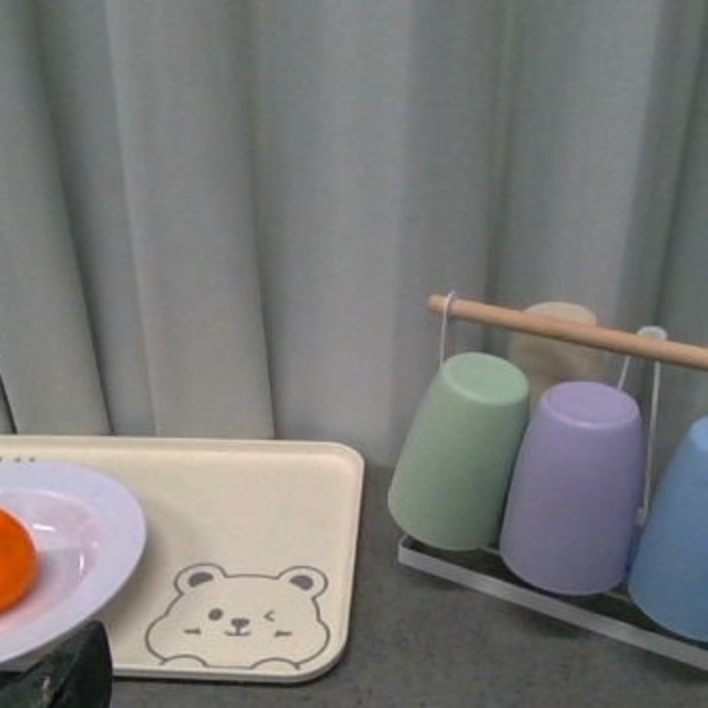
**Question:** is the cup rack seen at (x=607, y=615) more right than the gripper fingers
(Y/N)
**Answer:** Y

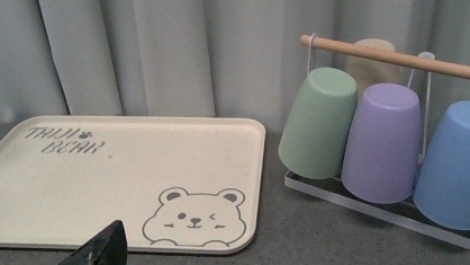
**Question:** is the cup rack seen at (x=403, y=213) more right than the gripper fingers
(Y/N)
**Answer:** Y

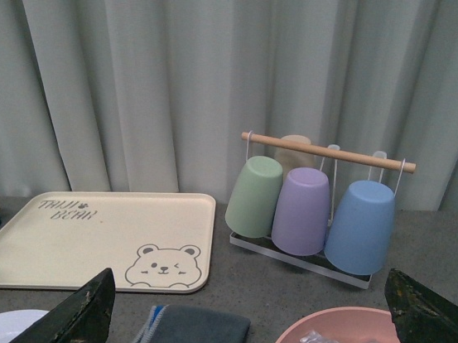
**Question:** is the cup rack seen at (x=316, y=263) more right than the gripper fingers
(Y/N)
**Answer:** Y

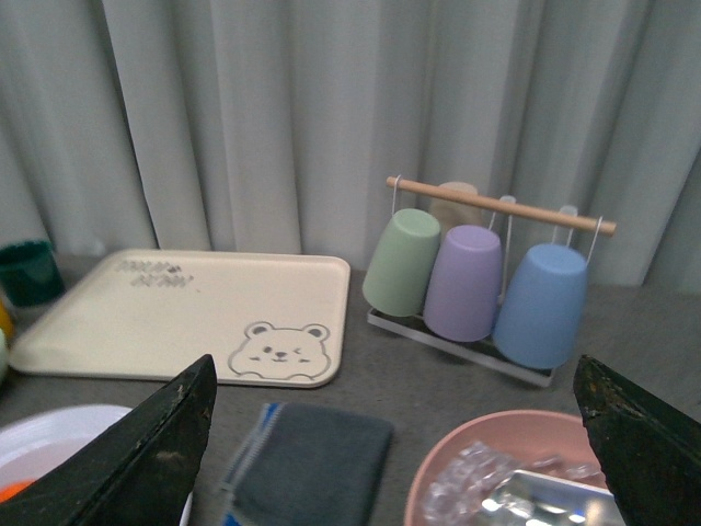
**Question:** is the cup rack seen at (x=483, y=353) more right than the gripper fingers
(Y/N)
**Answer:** Y

